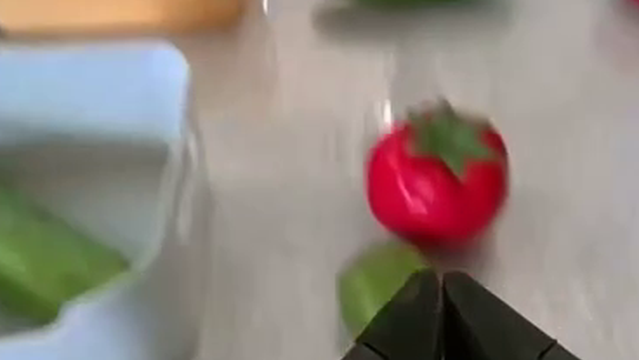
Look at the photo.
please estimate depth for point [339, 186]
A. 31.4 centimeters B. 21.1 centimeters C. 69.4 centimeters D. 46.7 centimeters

A.

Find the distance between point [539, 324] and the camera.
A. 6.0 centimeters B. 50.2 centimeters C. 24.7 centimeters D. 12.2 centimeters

C.

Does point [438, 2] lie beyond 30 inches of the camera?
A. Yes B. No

B.

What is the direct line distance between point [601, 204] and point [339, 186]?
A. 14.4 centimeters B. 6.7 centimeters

A.

